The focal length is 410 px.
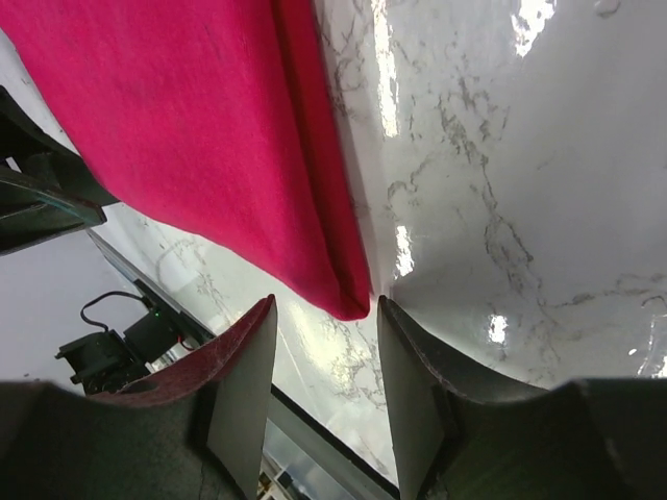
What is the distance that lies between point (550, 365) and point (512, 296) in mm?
25

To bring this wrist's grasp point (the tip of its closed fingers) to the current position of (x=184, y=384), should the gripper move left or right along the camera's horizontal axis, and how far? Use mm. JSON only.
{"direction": "left", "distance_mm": 25}

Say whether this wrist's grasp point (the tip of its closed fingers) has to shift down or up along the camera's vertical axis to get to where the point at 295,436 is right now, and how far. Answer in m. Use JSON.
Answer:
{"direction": "down", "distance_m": 0.199}

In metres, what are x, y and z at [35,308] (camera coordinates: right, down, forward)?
(-0.560, 0.110, 0.763)

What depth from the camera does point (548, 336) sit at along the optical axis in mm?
107

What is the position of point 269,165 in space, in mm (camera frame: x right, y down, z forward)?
(-17, -23, 110)

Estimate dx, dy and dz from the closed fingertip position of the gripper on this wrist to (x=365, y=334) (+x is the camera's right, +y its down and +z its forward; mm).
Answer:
(17, 17, 37)

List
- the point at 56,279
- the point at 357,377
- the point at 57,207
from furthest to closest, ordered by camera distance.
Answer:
the point at 56,279
the point at 57,207
the point at 357,377

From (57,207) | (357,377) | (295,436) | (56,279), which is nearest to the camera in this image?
(357,377)

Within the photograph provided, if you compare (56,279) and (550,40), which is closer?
(550,40)

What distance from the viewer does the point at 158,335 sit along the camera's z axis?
0.578 m

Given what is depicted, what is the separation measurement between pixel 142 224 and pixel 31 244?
4.27 inches

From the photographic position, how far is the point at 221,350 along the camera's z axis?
0.095m

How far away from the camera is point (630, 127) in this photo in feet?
0.216

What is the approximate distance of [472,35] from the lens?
0.074 meters

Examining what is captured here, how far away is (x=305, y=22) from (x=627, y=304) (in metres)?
0.095

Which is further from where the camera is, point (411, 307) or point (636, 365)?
point (411, 307)

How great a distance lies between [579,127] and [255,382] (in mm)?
92

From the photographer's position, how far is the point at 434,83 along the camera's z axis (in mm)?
85

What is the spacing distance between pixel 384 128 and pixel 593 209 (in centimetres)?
5.0

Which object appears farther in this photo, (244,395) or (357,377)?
(357,377)

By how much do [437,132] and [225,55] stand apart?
0.186 ft

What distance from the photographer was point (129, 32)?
13.7cm

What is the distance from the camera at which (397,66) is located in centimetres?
8.9

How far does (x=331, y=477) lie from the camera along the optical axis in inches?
18.76

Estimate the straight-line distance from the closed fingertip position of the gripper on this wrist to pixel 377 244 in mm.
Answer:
32

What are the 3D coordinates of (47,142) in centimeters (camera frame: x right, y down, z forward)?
(-21.4, -8.2, 30.3)
